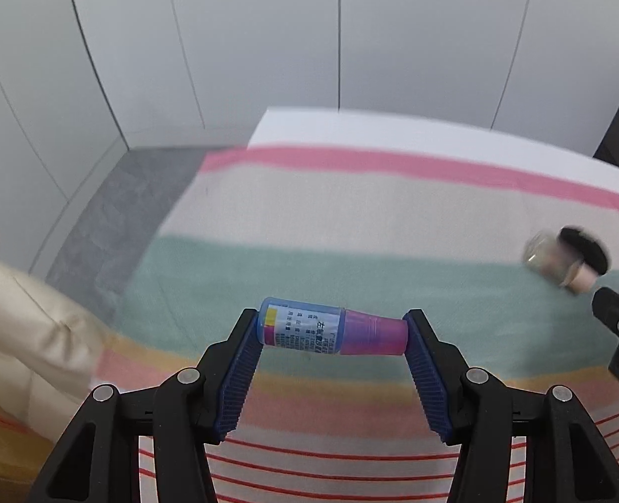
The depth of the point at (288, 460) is 0.13 meters.
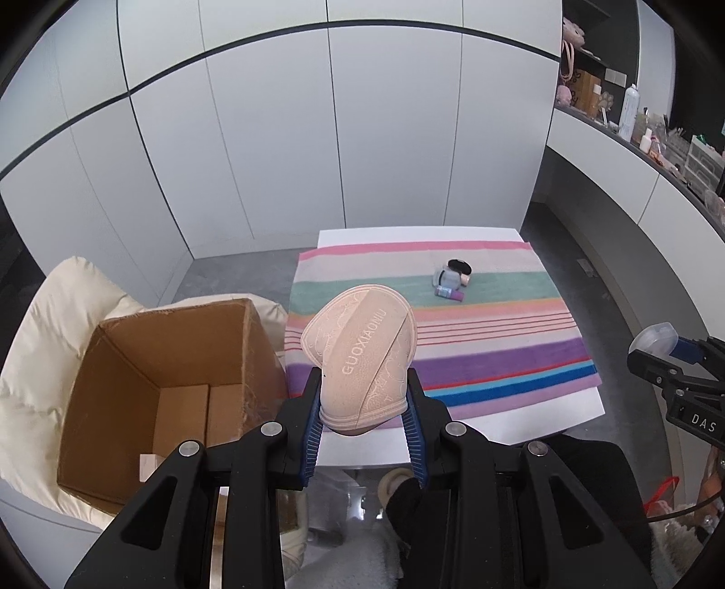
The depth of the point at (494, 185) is 1.07 meters.
